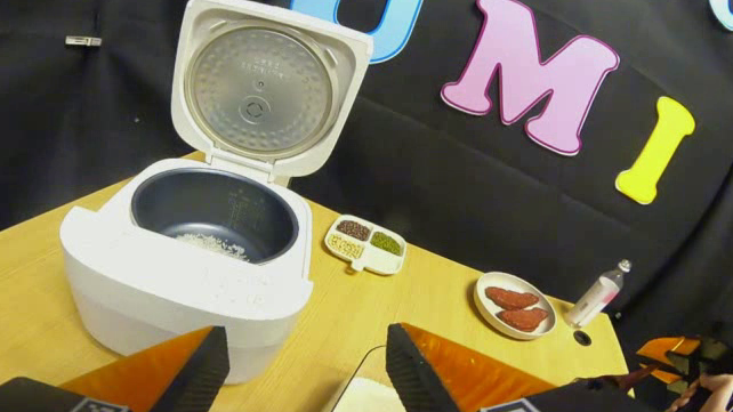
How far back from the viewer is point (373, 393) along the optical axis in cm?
39.6

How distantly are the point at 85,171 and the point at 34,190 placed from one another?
7.31 inches

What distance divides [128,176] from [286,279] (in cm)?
88.2

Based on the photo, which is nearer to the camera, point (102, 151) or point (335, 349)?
point (335, 349)

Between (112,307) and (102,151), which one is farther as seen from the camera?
(102,151)

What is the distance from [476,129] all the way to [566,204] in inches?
12.33

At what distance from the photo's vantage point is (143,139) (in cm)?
85.5

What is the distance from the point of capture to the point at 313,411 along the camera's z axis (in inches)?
14.03

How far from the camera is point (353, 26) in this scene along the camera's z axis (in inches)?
27.88

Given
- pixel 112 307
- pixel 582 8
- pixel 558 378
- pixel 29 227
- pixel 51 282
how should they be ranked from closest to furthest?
pixel 112 307, pixel 51 282, pixel 29 227, pixel 558 378, pixel 582 8

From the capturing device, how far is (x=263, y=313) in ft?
0.835

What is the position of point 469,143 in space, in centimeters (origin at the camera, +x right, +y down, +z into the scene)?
(23.3, -15.1, 77.8)

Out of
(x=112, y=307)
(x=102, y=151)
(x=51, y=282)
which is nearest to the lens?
(x=112, y=307)

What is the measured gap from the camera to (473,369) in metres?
0.116

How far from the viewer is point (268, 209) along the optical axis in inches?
18.87

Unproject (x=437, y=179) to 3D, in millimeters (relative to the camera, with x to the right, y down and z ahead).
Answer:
(164, -65, 820)

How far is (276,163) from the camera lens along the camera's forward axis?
18.93 inches

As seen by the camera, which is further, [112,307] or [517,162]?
[517,162]

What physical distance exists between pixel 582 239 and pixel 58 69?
1424mm

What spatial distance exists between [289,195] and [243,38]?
24.4cm

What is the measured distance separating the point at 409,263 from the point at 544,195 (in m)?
0.373

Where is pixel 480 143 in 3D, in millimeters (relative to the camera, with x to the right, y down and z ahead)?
(257, -150, 775)

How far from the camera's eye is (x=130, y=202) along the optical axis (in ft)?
1.158
